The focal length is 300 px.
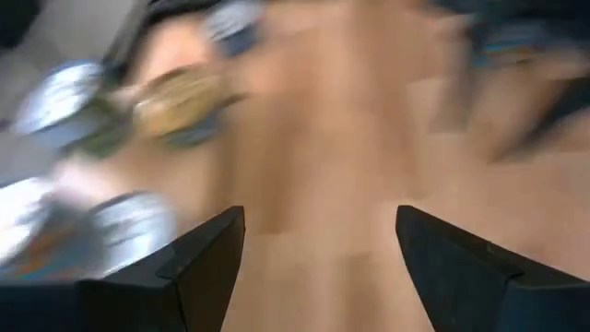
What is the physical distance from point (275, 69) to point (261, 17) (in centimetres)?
11.5

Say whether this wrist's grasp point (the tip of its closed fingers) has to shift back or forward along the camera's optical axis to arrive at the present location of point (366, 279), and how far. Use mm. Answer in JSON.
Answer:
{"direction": "forward", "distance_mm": 144}

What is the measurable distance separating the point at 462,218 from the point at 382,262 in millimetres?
80

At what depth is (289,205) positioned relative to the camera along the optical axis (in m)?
0.302

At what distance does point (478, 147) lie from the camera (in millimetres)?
282

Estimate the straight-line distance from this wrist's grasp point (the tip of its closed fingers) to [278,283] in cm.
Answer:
18.3

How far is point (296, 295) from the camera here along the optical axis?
10.27 inches

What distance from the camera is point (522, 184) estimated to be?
0.845 ft

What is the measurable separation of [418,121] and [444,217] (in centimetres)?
10.4

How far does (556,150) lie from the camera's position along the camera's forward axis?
264mm

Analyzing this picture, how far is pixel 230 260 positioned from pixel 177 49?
1.525ft

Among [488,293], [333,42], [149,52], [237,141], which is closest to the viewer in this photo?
[488,293]

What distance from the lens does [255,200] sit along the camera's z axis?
0.313 metres

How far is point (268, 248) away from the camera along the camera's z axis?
28.7 centimetres

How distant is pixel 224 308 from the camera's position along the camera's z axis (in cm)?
8.6

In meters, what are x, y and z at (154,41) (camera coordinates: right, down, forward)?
(-0.237, -0.213, 0.491)

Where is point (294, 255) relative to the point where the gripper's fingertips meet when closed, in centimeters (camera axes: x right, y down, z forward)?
(-1.2, 6.1, 16.8)

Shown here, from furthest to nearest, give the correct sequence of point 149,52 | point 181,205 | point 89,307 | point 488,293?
point 149,52
point 181,205
point 488,293
point 89,307

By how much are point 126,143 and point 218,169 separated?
0.407 ft

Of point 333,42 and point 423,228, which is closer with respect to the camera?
point 423,228

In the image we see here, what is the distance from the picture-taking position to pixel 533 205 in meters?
0.248

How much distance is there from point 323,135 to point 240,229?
0.801 feet

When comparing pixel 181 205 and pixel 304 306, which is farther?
pixel 181 205

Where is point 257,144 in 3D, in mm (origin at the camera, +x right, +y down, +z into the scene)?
(-46, -29, 346)

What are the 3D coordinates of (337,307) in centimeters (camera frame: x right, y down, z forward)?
(3.4, 11.6, 24.9)

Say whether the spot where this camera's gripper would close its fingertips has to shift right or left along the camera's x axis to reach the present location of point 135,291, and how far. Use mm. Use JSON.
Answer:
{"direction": "left", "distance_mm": 35}
